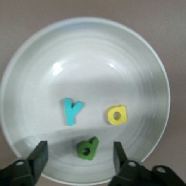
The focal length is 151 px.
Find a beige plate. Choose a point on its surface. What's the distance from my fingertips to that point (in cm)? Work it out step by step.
Where the fingertips would meet: at (81, 148), depth: about 16.4 cm
Beige plate: at (82, 50), depth: about 17.8 cm
Forward = object depth - fingertip depth = 17.8 - 16.4 = 1.4 cm
Right of the fingertips: about 0.0 cm
Down from the fingertips: about -11.1 cm
Total distance = sqrt(forward^2 + right^2 + down^2) = sqrt(1.4^2 + 0.0^2 + (-11.1)^2) = 11.2 cm
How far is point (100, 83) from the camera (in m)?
0.19
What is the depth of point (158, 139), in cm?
19.2
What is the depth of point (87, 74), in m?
0.18
